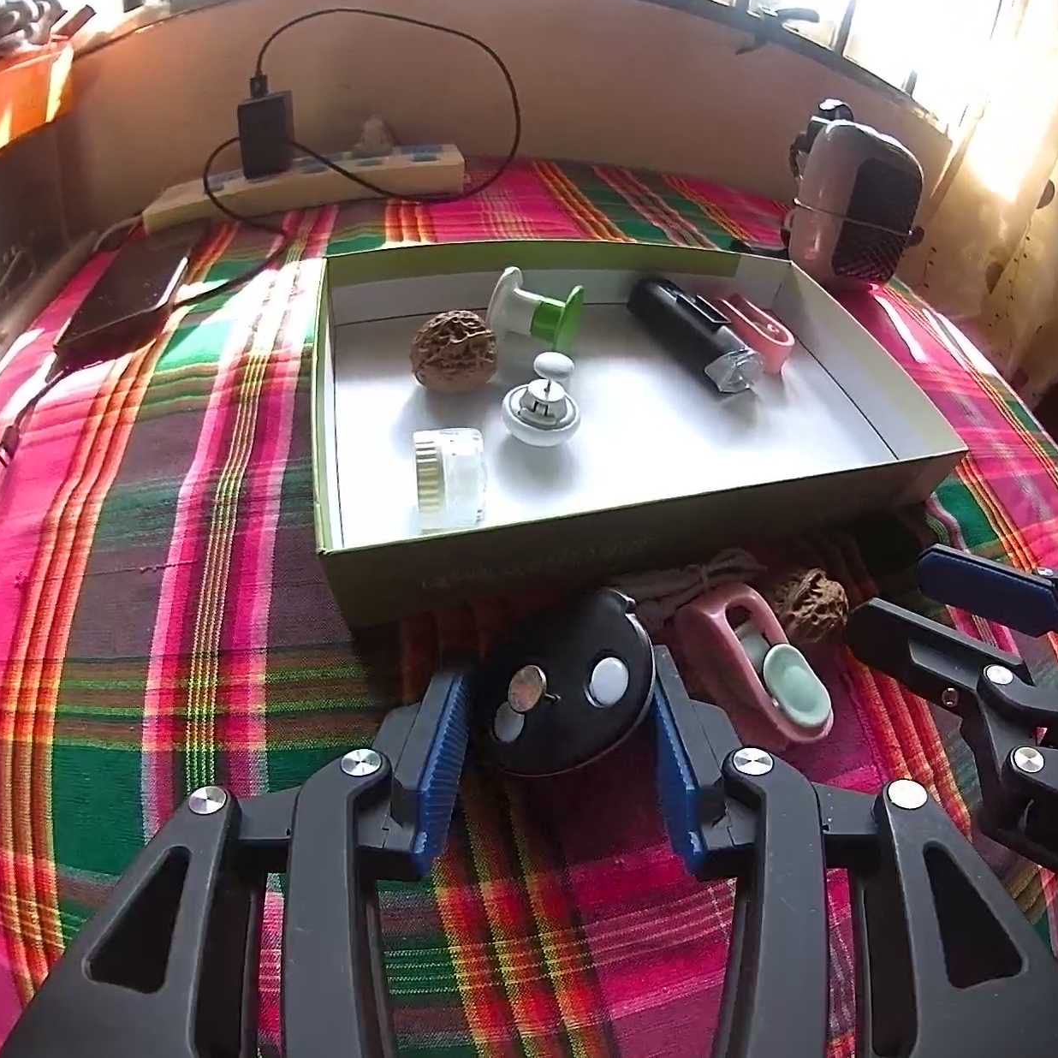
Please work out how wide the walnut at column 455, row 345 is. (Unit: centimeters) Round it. That'd be about 3 centimeters.
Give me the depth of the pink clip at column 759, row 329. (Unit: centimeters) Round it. Roughly 22 centimeters from the viewpoint.
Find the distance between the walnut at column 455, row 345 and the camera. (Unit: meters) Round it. Roughly 0.17 meters from the viewpoint.
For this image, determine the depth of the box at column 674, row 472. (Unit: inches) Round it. It's 7 inches away.
